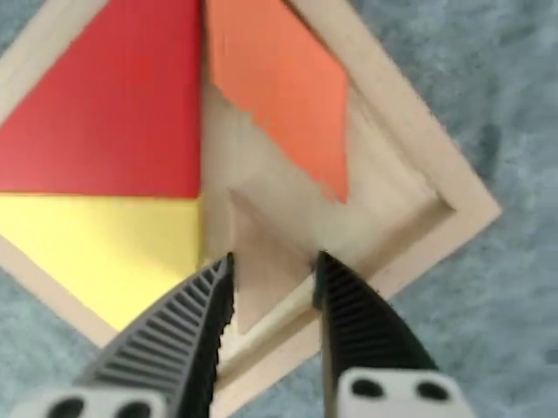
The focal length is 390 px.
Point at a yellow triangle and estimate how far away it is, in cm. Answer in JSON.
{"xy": [105, 243], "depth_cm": 12.0}
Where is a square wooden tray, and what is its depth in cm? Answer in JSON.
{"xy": [411, 170], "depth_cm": 11.5}
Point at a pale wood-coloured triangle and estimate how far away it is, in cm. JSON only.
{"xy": [262, 252], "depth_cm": 12.8}
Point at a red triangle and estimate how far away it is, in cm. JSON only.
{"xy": [114, 104], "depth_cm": 10.7}
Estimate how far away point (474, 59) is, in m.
0.107
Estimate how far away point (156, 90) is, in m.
0.106
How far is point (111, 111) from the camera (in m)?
0.108
